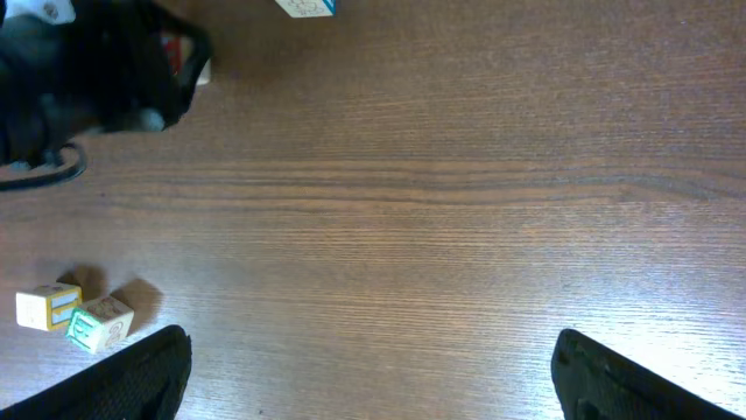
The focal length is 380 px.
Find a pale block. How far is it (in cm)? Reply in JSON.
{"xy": [44, 305], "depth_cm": 30.0}
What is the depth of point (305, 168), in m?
0.28
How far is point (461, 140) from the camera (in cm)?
25.2
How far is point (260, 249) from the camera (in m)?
0.29
